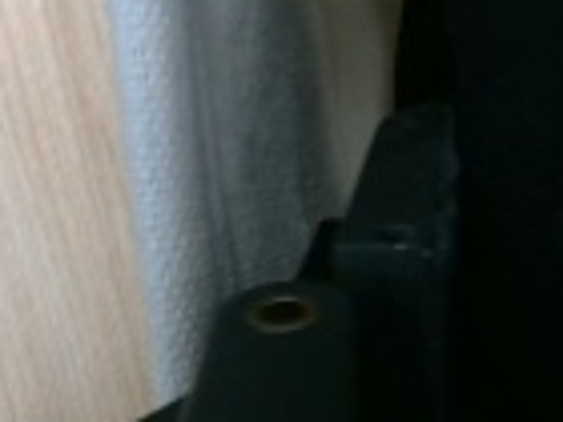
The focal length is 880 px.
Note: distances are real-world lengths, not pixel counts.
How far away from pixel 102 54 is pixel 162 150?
101 mm

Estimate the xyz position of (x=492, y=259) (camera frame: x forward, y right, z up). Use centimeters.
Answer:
(8.8, 2.1, -0.5)

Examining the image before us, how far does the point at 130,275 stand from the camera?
0.18 meters

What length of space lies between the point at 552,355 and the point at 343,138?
90mm

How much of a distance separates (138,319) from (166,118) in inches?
4.08

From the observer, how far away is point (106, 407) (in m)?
0.19

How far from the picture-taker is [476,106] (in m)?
0.09

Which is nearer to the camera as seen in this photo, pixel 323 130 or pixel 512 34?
pixel 512 34

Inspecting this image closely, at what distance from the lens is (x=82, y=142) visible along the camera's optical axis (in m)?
0.18

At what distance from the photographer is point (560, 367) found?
8.6cm

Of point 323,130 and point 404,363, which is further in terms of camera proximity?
point 323,130

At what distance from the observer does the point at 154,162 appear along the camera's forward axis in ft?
0.28

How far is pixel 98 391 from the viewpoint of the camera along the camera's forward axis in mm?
186

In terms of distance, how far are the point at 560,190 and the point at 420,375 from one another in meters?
0.02

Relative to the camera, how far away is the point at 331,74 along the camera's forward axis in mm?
169

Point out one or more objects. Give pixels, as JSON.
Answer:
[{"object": "white bin", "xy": [182, 38]}]

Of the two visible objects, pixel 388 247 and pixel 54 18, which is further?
pixel 54 18

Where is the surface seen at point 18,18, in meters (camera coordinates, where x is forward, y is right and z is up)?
(0.183, -0.049, 0.038)
